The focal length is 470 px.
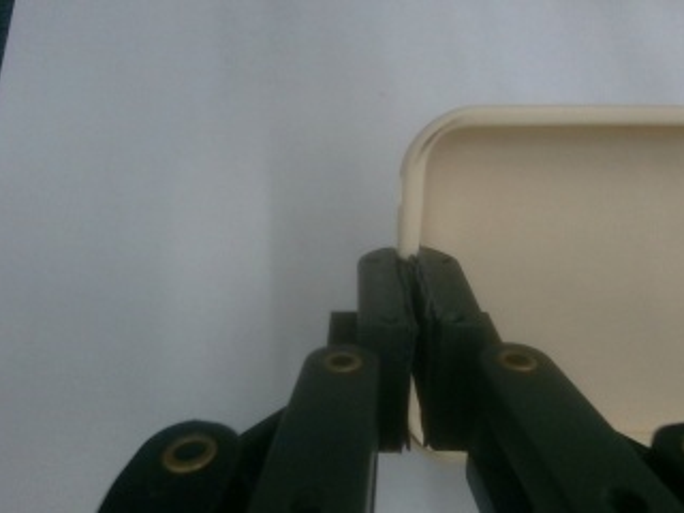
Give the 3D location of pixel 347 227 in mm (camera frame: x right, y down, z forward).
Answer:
(2, -11, 177)

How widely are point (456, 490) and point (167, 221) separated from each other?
13.5cm

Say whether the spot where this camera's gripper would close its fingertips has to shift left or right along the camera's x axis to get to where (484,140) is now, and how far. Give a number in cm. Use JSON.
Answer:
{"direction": "right", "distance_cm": 2.2}

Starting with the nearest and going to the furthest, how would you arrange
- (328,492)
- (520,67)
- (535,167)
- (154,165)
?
(328,492)
(535,167)
(154,165)
(520,67)

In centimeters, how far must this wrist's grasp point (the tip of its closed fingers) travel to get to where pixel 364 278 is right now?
2.1

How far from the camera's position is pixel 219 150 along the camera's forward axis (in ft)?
0.58

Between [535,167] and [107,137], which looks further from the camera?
[107,137]

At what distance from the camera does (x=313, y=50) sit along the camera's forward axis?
201 millimetres

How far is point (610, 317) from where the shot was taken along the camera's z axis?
12.7 cm

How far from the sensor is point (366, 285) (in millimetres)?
90

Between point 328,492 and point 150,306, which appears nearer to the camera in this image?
point 328,492

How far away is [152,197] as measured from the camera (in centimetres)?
16.8

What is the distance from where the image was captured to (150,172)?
0.562 feet

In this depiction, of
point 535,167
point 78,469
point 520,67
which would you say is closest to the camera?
point 535,167

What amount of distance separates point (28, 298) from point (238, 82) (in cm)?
10.9

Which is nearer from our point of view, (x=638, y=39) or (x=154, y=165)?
(x=154, y=165)

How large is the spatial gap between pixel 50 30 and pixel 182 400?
150mm

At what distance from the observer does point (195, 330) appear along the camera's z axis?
15.7 cm

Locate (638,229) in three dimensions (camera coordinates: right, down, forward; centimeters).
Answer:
(8.1, -0.7, 12.3)

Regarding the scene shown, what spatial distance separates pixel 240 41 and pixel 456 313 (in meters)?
0.17

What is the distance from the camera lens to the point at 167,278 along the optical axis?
0.16 meters

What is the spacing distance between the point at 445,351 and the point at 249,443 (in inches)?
1.31

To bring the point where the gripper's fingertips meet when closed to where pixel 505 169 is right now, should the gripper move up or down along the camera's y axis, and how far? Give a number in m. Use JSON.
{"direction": "up", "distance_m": 0.029}

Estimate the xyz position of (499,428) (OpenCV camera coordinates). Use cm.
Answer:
(2.1, 2.3, 6.2)

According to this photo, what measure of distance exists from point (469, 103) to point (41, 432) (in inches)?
7.91

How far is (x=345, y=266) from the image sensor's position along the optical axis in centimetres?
17.2

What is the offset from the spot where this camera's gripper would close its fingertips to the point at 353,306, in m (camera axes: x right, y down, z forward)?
(-0.010, 0.012, 0.056)
